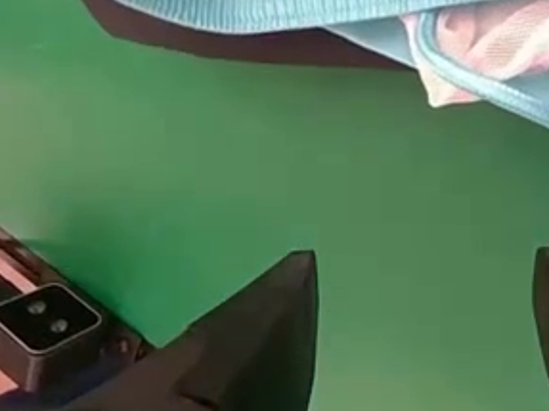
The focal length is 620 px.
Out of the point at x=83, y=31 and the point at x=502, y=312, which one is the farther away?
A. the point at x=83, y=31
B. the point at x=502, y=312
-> A. the point at x=83, y=31
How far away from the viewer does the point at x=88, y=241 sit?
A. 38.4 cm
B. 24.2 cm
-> A. 38.4 cm
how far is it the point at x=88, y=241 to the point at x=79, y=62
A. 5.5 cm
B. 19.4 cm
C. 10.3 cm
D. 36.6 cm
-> C. 10.3 cm
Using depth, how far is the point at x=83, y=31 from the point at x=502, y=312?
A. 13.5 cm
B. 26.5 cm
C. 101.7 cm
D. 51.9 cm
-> B. 26.5 cm
